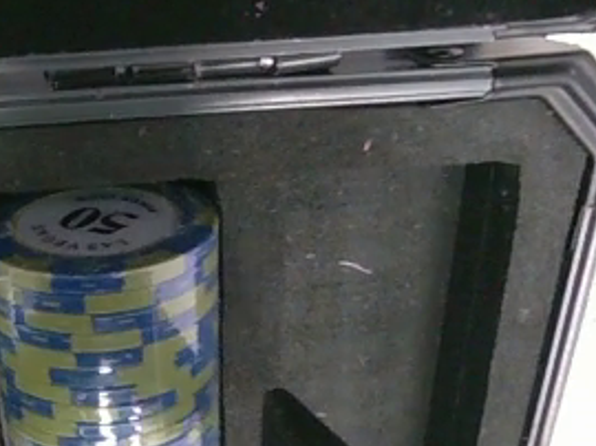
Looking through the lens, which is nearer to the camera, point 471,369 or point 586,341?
point 471,369

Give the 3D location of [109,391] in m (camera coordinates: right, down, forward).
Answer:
(-0.029, 0.026, 0.130)

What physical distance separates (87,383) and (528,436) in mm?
95

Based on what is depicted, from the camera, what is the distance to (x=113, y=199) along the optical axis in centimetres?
13.6

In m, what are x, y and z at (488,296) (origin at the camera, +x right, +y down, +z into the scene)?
(0.035, 0.014, 0.168)

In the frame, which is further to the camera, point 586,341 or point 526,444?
point 586,341

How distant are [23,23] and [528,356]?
110 millimetres

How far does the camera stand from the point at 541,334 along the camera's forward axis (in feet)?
0.553

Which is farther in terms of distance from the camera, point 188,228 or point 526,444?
point 526,444

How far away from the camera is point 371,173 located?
0.169 meters

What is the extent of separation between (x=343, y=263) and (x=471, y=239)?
0.024 metres

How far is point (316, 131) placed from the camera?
5.45 inches

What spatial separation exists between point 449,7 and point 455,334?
0.074 m

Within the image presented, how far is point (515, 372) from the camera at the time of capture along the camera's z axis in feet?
0.562

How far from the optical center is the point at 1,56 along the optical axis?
0.116m

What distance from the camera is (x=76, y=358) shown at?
126mm

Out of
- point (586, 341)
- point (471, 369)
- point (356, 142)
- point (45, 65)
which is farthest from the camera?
point (586, 341)

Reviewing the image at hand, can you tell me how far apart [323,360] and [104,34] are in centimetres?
9.2

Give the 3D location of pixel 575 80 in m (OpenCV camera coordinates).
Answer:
(0.042, -0.022, 0.146)

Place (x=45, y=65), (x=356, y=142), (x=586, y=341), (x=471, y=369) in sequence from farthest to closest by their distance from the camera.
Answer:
(x=586, y=341)
(x=471, y=369)
(x=356, y=142)
(x=45, y=65)

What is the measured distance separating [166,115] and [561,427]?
0.563 ft

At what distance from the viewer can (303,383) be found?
18.6cm

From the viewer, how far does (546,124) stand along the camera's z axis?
149 millimetres
